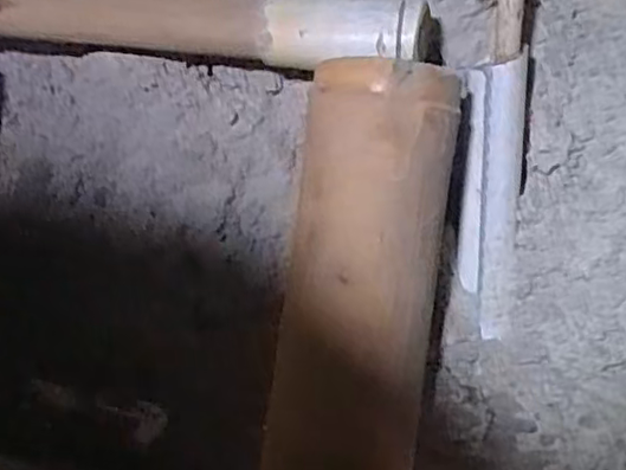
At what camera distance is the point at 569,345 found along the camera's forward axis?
348 mm

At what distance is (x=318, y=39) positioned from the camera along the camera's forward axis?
33.4 cm

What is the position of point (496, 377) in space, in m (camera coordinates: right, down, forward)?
(0.086, 0.066, 0.353)

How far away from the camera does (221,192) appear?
381mm

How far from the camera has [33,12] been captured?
36.6 cm

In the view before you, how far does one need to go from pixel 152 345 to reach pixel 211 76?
150mm

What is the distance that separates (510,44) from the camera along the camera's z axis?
32.6 cm

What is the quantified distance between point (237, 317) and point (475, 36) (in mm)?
186

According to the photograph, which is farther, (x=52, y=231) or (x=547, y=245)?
(x=52, y=231)

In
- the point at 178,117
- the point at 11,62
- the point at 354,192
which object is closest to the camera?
the point at 354,192

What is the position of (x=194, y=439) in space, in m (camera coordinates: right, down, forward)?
(-0.066, 0.114, 0.420)

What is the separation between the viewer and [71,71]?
416 millimetres

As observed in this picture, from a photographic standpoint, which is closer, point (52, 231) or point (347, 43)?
point (347, 43)

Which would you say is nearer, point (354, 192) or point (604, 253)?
point (354, 192)

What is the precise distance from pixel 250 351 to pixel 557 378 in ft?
0.514

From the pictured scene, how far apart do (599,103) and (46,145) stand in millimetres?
285

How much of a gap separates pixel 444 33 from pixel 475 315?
137 millimetres

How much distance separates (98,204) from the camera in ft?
1.318

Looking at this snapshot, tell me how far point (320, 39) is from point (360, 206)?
8.1cm

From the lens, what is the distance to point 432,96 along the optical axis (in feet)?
1.000

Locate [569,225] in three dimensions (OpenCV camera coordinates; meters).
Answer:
(0.117, -0.004, 0.345)

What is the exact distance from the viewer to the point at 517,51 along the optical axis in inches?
12.99

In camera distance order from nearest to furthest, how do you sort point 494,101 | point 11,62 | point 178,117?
point 494,101 → point 178,117 → point 11,62
